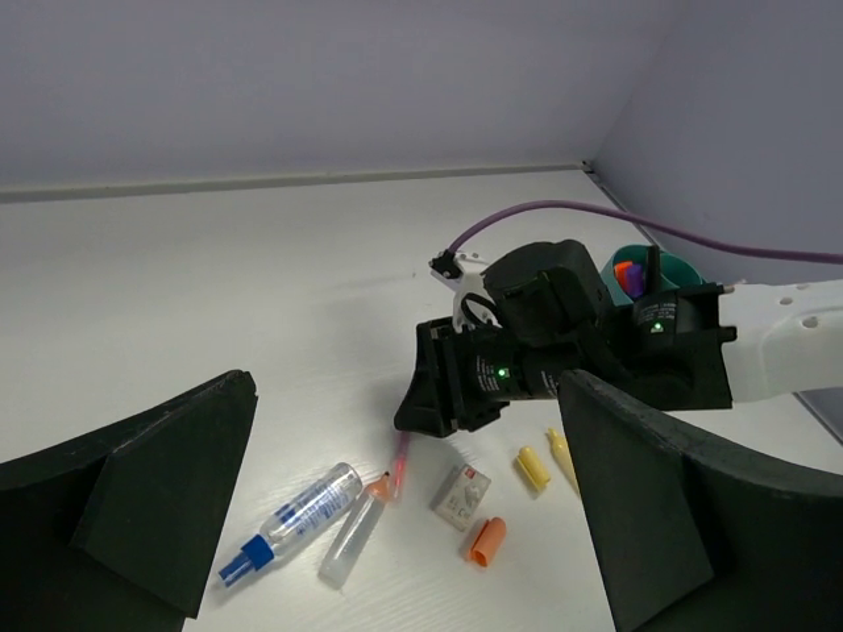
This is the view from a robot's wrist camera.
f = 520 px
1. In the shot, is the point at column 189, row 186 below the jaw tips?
no
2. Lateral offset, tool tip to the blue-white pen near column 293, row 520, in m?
left 0.100 m
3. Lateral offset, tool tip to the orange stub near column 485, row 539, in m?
right 0.059 m
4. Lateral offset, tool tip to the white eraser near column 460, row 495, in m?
right 0.038 m
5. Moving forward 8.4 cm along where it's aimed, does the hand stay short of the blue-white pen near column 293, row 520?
no
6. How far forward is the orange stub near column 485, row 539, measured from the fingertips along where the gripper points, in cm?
around 5.4 cm
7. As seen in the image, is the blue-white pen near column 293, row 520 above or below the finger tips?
below
